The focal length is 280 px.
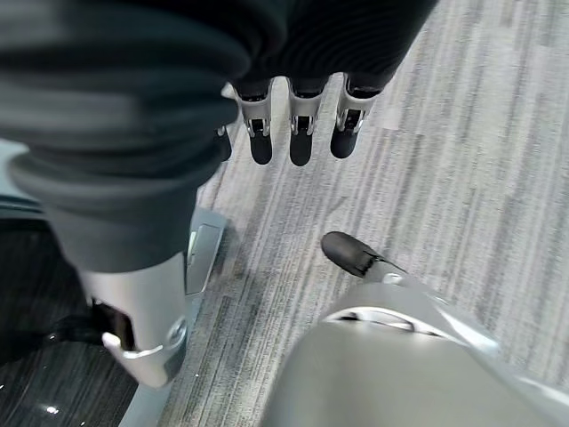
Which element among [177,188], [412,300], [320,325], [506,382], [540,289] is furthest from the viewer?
[540,289]

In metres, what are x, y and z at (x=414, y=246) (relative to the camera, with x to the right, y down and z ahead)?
(0.283, 0.040, 0.547)

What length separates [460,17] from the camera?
0.578 m

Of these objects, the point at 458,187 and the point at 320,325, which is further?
the point at 458,187

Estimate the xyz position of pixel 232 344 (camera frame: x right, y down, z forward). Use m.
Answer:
(-0.081, 0.253, 0.597)

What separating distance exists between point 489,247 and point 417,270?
135 mm

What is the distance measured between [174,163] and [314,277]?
53.6 centimetres

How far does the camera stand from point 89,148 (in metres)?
0.053

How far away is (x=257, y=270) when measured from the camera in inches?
23.74

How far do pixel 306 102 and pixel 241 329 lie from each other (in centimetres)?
54.6

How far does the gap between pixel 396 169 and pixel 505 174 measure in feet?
0.645

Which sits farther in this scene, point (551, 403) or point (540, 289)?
point (540, 289)

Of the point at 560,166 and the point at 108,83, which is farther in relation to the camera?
the point at 560,166

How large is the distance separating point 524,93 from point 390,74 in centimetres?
67.5

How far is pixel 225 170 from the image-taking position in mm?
646

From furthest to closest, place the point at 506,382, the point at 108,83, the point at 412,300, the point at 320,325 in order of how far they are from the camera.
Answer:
1. the point at 412,300
2. the point at 320,325
3. the point at 506,382
4. the point at 108,83

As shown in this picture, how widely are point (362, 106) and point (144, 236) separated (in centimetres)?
11.6

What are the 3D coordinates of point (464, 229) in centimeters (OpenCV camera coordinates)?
(37.1, 0.5, 53.5)

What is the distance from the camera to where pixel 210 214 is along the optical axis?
0.527 m

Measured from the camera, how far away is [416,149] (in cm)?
56.8

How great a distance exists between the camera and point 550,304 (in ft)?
1.614

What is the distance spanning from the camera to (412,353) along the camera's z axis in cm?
13.2

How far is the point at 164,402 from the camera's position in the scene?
55.2cm
